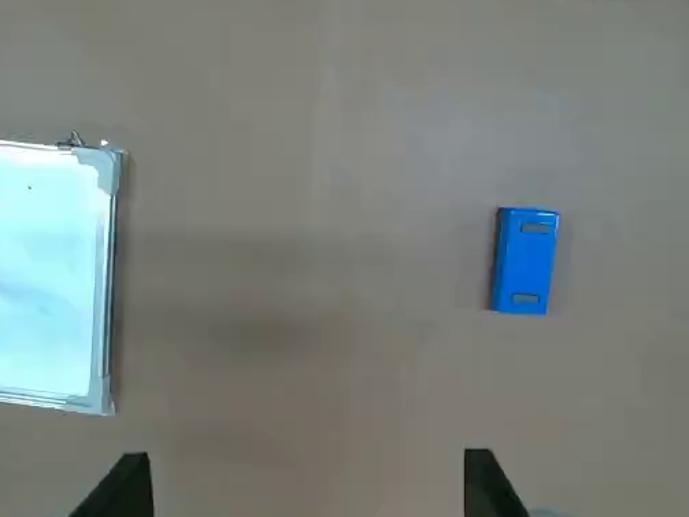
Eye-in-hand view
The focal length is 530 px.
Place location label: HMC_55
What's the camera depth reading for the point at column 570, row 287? 57.3 cm.
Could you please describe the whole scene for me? A plain, brownish-grey surface fills most of the view, with a pale board in a silvery frame partly visible on the left and a blue rectangular object on the right. Two dark gripper fingers reach in from the bottom edge. The surface between the objects is mostly empty, with some soft shading and reflections.
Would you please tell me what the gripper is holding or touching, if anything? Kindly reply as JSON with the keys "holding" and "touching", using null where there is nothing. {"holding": null, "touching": null}
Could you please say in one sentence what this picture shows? The picture shows a view past two dark gripper fingers of a plain surface with a framed pale board on one side and a blue rectangular object on the other.
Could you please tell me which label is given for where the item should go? HMC_55
